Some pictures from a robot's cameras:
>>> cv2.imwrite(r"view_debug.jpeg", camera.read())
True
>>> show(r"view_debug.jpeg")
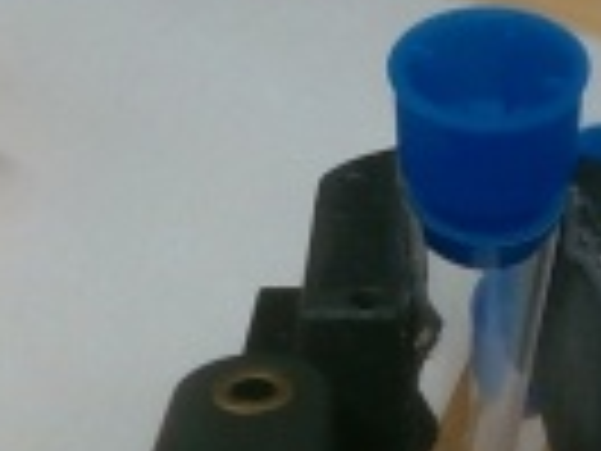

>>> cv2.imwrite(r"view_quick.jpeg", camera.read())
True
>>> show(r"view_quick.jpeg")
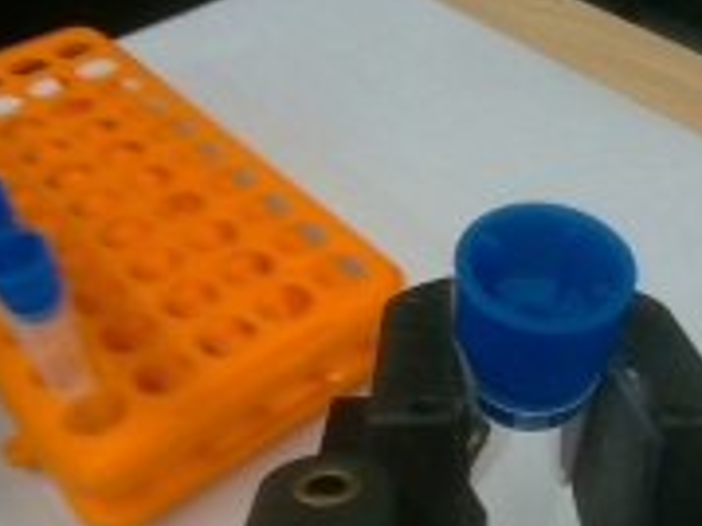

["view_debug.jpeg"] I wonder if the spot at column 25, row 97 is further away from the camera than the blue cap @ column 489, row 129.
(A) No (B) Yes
B
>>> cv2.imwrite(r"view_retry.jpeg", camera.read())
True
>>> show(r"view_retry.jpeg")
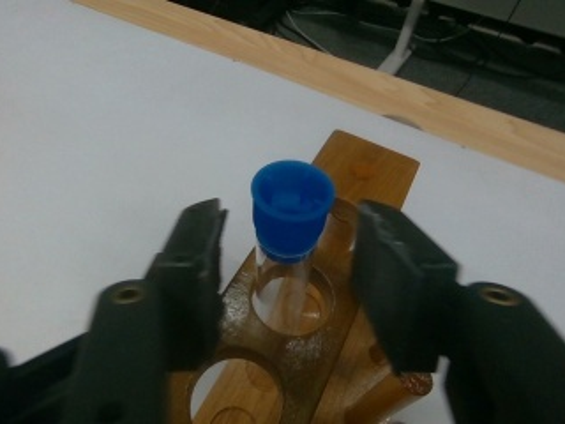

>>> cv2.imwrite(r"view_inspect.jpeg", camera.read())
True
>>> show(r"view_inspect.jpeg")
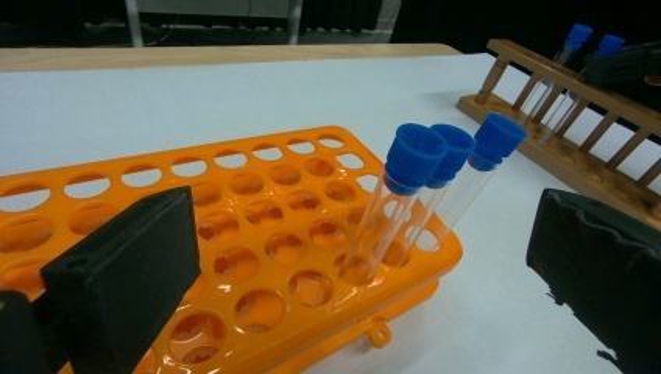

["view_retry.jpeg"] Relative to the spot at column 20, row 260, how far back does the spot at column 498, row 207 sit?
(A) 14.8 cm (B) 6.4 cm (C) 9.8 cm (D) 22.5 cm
B
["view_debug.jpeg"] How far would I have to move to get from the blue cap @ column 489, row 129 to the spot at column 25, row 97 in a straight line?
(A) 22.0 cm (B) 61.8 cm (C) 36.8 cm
C
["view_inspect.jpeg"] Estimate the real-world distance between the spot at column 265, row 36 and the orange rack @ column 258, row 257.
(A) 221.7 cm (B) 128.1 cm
A
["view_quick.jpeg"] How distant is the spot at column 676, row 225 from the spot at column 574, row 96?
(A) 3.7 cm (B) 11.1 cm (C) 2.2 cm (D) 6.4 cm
B
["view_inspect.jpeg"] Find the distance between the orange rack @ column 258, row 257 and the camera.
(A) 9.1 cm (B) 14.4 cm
B
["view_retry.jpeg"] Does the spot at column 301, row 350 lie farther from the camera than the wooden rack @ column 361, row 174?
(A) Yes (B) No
B
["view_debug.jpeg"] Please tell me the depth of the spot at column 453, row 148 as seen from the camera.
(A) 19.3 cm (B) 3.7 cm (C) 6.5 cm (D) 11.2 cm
C
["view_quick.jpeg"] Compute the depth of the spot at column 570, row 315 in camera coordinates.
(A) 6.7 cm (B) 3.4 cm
A
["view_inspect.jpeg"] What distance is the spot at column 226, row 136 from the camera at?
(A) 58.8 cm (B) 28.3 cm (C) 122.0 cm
B
